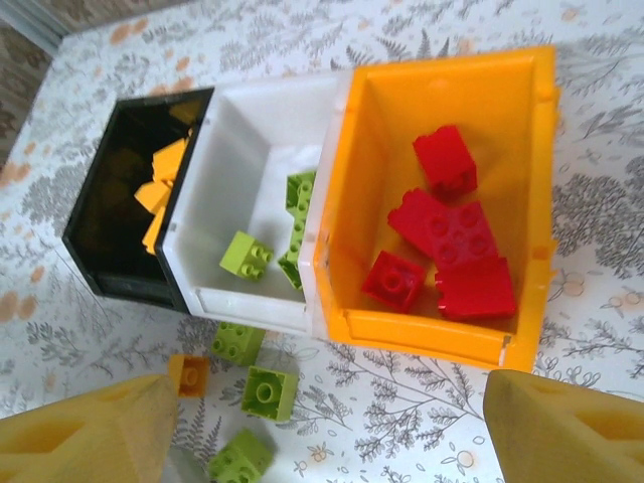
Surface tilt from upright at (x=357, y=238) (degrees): 1
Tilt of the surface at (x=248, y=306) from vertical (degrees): 52
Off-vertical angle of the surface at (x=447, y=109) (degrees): 5
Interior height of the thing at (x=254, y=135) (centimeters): 7.7
